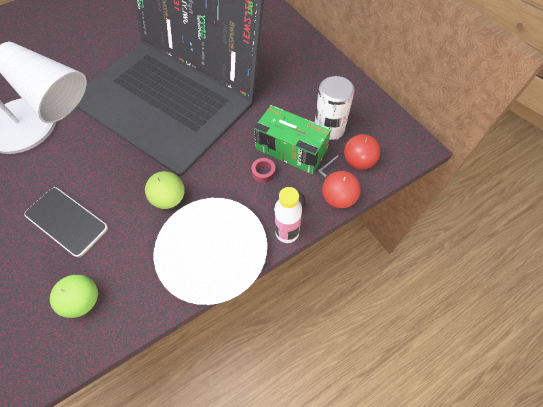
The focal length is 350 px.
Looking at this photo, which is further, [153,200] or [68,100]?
[153,200]

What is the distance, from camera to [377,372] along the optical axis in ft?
3.743

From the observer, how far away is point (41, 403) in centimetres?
52.8

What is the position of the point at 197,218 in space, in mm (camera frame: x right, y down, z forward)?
(-139, 27, 657)

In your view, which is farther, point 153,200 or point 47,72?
point 153,200

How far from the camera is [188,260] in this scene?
24.56 inches

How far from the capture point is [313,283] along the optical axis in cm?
128.1

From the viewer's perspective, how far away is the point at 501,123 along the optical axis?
1.613m

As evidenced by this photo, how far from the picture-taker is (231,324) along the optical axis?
1.221 m

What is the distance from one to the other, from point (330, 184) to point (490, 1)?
1365 millimetres

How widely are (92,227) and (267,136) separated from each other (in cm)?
37.0

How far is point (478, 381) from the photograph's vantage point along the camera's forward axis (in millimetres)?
1122

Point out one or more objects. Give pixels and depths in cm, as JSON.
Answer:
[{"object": "plate", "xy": [210, 251], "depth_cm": 63.1}, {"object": "bottle", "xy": [288, 215], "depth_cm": 54.7}, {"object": "phone", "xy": [66, 222], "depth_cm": 66.1}, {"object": "laptop", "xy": [180, 78], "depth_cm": 82.7}]

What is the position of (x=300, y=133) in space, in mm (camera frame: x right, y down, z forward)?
(55, -134, 671)

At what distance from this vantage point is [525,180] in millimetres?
1468

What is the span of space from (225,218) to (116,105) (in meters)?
0.387

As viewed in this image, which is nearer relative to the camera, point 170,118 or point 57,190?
point 57,190

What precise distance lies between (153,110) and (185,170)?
0.182 meters
